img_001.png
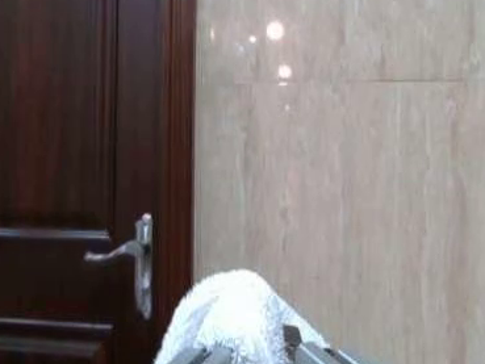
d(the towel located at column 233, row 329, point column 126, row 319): 69.8 centimetres
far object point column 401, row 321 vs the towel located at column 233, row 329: point column 401, row 321
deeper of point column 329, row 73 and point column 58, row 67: point column 58, row 67
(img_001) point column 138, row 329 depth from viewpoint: 82.1 centimetres
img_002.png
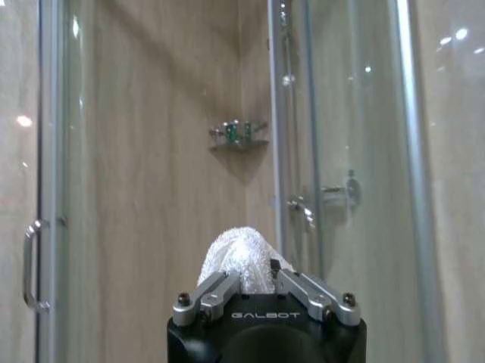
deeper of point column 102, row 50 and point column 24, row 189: point column 102, row 50
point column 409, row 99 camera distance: 65.5 centimetres
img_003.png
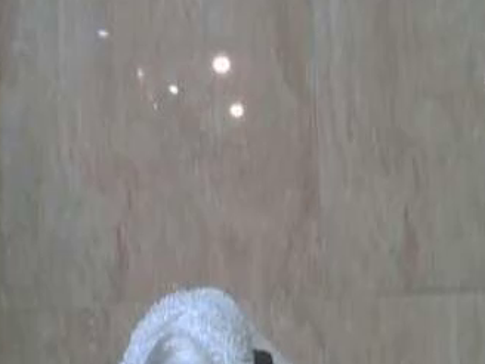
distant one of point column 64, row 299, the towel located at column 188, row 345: point column 64, row 299
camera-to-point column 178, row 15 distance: 35.4 centimetres
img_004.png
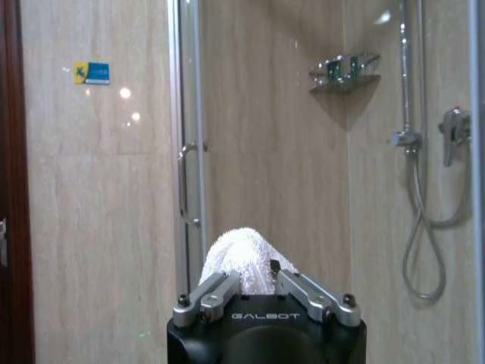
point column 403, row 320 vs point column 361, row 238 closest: point column 403, row 320
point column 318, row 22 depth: 124.0 centimetres
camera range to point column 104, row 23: 96.2 centimetres
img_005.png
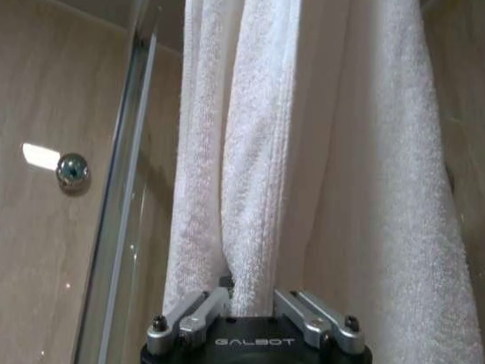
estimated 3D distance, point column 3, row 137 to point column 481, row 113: 134.1 centimetres
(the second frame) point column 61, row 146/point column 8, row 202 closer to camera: point column 61, row 146
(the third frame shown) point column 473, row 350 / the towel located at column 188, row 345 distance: 23.2 centimetres
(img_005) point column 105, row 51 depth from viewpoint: 99.2 centimetres
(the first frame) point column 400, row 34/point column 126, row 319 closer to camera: point column 400, row 34
